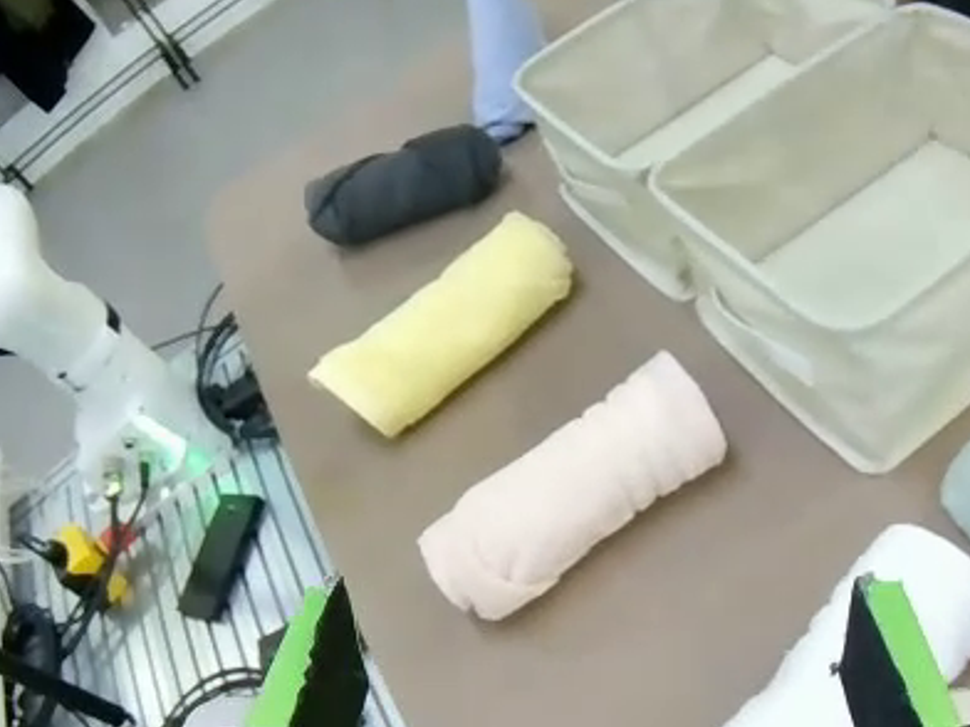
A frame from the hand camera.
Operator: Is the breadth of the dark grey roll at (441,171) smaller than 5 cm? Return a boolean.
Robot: False
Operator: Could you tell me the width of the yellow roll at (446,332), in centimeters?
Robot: 8.2 cm.
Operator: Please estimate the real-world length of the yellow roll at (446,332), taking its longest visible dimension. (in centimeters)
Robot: 21.8 cm.
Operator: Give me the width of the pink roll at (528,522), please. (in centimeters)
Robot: 7.5 cm.
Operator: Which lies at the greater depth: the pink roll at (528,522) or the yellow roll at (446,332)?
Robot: The yellow roll.
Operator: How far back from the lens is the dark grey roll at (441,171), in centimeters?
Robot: 86.4 cm.
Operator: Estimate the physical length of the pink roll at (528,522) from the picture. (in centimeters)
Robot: 20.8 cm.
